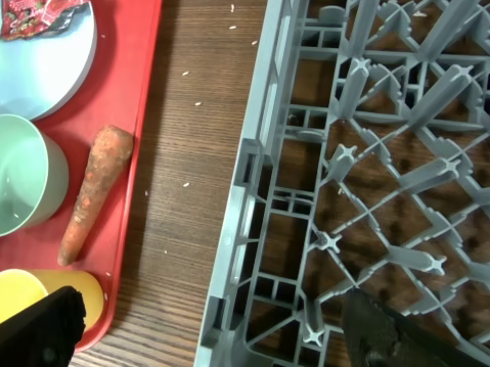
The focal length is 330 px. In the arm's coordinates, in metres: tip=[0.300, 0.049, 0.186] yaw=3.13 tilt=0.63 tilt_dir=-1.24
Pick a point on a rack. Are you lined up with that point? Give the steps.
Rack: at (377, 152)
Going straight down, the gripper lands at: (265, 258)
Offset right in the picture ≈ 0.091 m
Offset up in the picture ≈ 0.085 m
Picture right, in the arm's axes = (cos(yaw), sin(yaw)) = (cos(3.13), sin(3.13)) = (-1.000, 0.012)
Picture up, in the arm's axes = (-sin(yaw), cos(yaw)) = (-0.012, -1.000)
Move = offset right × picture right + offset up × picture up = 0.091 × (-1.000, 0.012) + 0.085 × (-0.012, -1.000) = (-0.092, -0.084) m
Goal = tip + move = (0.300, 0.049) + (-0.092, -0.084) = (0.208, -0.035) m
Distance to move = √((-0.092)² + (-0.084)²) = 0.125 m
Lined up (within 0.02 m)? 0.125 ≥ 0.02, so no
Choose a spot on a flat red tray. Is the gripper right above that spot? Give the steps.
Flat red tray: at (137, 152)
Going straight down, the gripper lands at: (265, 258)
Offset right in the picture ≈ -0.119 m
Offset up in the picture ≈ 0.097 m
Picture right, in the arm's axes = (cos(yaw), sin(yaw)) = (cos(3.13), sin(3.13)) = (-1.000, 0.012)
Picture up, in the arm's axes = (-sin(yaw), cos(yaw)) = (-0.012, -1.000)
Move = offset right × picture right + offset up × picture up = -0.119 × (-1.000, 0.012) + 0.097 × (-0.012, -1.000) = (0.118, -0.098) m
Goal = tip + move = (0.300, 0.049) + (0.118, -0.098) = (0.418, -0.049) m
Distance to move = √(0.118² + (-0.098)²) = 0.153 m
Lined up (within 0.02 m)? 0.153 ≥ 0.02, so no
